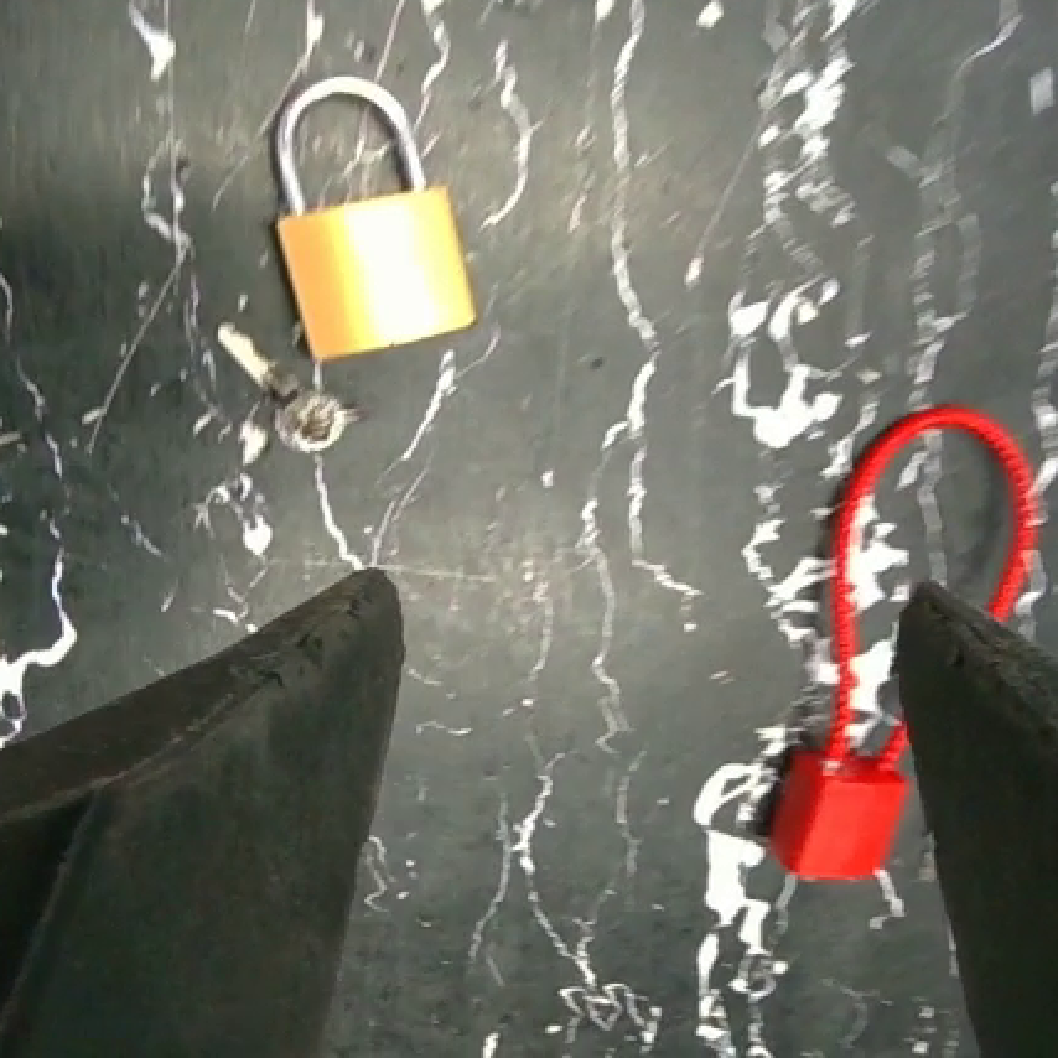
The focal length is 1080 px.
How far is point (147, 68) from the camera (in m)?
0.215
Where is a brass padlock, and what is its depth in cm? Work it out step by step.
Location: (377, 276)
Edges: (327, 81), (397, 344)
Span in the image = √((397 - 327)² + (344 - 81)²) = 272 px
True span ≈ 5.8 cm
Depth = focal length × true span / span in the image = 1080 × 5.8 / 272 = 23.0 cm
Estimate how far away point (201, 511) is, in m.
0.237
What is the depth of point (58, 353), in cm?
22.0
